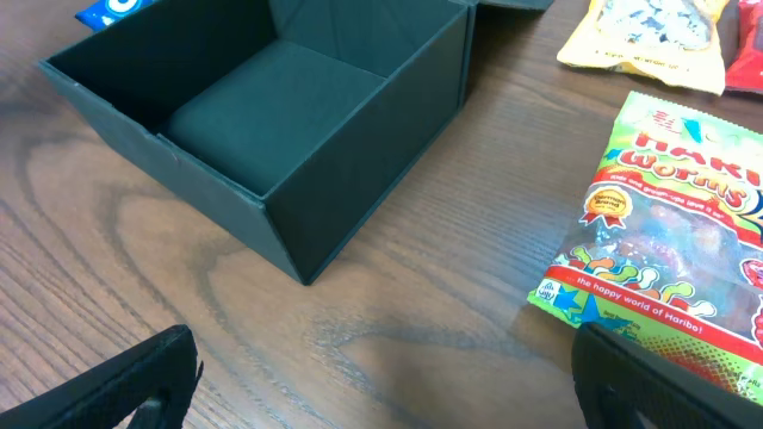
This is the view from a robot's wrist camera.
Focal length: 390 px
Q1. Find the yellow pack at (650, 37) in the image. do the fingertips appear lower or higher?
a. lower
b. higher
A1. a

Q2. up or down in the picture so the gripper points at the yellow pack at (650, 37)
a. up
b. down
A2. a

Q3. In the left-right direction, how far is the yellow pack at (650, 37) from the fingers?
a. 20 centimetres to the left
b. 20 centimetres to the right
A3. b

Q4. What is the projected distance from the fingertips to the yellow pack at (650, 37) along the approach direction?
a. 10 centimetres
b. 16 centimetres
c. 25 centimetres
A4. c

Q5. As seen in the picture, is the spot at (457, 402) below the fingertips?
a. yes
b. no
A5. a

